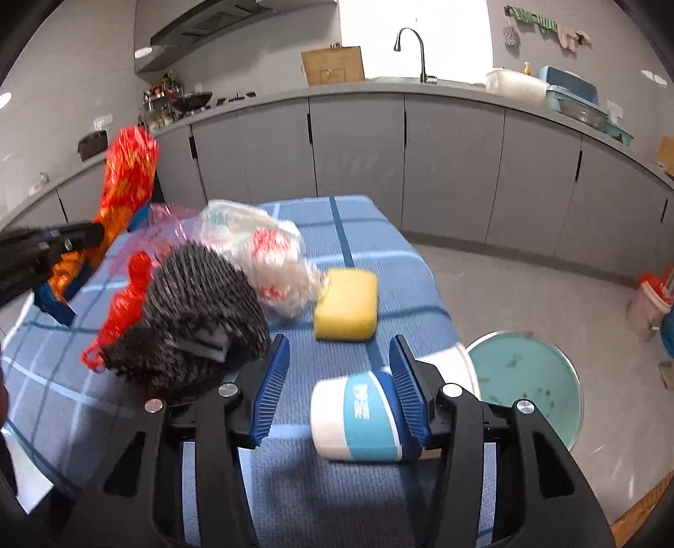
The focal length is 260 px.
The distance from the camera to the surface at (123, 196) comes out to 14 cm.
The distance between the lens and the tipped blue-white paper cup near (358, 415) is 11 cm.
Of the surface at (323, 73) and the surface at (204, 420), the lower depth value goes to the surface at (204, 420).
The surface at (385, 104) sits 88 cm from the camera.
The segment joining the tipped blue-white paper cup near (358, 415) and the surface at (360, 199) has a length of 43 cm.
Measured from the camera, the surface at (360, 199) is 48 cm away.
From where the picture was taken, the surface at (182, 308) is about 14 cm away.
